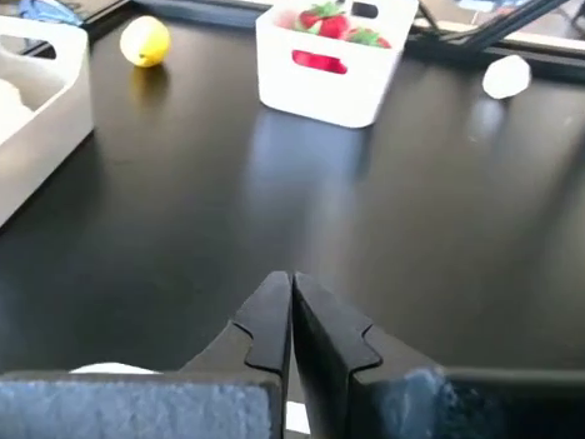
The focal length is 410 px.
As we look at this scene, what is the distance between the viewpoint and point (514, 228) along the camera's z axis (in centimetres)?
32.7

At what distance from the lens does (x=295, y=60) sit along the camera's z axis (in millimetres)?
386

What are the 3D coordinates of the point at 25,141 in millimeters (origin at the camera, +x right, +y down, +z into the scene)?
(-187, -55, 267)

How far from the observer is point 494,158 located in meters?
0.40

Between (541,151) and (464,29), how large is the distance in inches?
10.66

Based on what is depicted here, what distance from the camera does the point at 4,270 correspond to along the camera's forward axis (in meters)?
0.24

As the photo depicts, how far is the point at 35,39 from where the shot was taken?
349 millimetres

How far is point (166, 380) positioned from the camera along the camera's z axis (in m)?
0.03

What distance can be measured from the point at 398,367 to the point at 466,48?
0.61 m

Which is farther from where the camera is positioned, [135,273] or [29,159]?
[29,159]

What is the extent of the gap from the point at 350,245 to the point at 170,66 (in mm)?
328

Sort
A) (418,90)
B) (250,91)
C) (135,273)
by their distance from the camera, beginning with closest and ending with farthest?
(135,273), (250,91), (418,90)

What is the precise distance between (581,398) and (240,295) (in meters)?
0.22

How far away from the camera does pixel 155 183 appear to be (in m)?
0.32

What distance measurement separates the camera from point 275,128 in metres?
0.40

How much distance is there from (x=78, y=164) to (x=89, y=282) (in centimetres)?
12.8

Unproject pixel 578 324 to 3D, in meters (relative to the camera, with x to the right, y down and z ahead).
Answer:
(0.177, 0.065, 0.266)

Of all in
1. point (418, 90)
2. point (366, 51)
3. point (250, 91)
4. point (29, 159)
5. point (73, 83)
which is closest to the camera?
point (29, 159)

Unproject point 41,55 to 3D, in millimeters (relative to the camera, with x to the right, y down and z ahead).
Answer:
(-243, -159, 371)

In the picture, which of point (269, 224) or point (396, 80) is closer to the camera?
point (269, 224)

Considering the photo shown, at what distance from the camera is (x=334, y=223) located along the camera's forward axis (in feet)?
1.01

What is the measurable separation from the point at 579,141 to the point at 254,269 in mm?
382

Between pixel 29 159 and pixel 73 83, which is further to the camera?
pixel 73 83
